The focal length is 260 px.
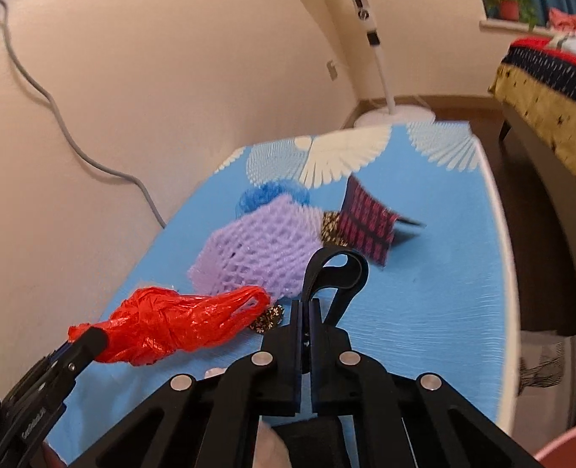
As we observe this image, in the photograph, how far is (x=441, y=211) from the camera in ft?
0.718

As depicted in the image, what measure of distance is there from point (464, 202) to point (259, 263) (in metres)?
0.200

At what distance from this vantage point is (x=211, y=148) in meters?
0.490

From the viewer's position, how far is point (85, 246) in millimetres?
292

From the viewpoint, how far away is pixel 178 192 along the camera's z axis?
1.424 feet

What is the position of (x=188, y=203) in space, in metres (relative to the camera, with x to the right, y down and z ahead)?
(-0.176, -0.055, 0.437)

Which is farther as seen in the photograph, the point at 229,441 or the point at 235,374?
the point at 235,374

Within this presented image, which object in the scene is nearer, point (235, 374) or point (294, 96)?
point (235, 374)

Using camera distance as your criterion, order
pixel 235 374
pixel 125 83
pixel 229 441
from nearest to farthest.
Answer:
pixel 229 441 < pixel 235 374 < pixel 125 83

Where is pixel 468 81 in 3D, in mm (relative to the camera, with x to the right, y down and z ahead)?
(882, -783, 901)

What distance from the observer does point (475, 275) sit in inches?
6.21

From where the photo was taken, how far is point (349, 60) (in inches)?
43.85

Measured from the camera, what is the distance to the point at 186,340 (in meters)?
0.164

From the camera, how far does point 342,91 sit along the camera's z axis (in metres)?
1.079

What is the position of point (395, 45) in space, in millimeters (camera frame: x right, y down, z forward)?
(500, -929, 948)

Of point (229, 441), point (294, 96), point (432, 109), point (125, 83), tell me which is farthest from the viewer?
point (432, 109)

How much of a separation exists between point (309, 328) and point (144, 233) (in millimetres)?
374

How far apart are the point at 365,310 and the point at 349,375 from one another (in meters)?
0.127

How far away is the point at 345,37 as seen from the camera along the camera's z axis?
1.022 m

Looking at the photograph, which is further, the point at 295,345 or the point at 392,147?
the point at 392,147

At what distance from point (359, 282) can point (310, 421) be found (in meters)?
0.103

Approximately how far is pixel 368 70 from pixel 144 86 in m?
1.176

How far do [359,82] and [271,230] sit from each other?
4.329 feet
